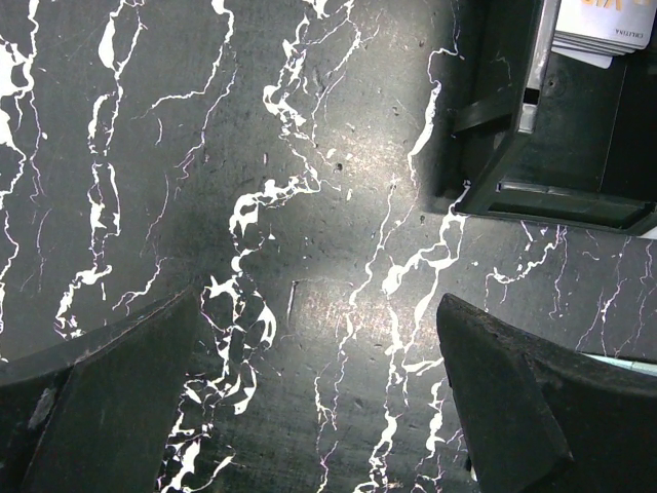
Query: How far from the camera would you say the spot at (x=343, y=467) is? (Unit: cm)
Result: about 28.6 centimeters
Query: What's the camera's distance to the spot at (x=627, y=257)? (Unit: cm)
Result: about 28.0 centimeters
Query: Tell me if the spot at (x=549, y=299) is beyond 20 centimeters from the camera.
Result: yes
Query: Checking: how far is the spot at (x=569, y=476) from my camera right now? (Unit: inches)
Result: about 2.8 inches
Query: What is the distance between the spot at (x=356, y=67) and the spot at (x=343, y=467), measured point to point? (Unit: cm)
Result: about 27.1 centimeters
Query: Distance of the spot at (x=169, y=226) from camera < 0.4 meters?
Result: yes
